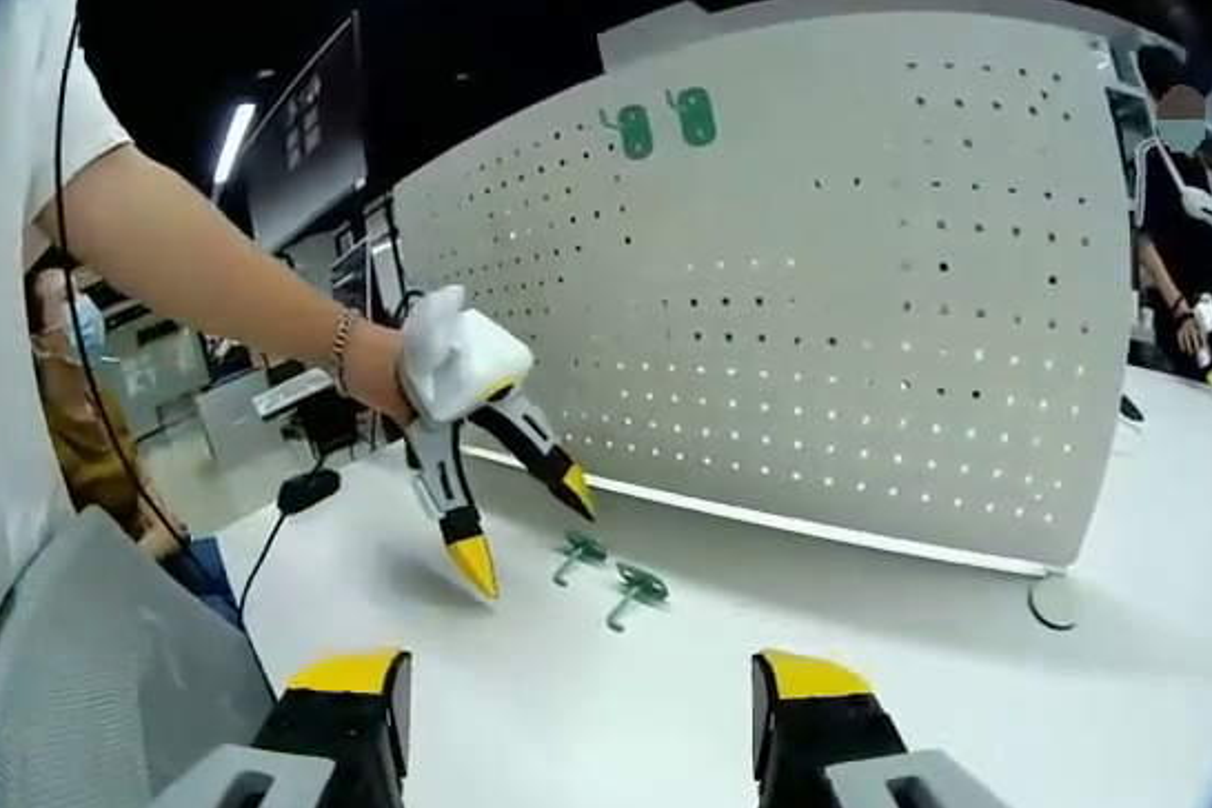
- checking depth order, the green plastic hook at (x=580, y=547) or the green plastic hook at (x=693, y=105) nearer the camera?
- The green plastic hook at (x=693, y=105)
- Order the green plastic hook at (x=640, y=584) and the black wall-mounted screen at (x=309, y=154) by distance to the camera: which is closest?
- The green plastic hook
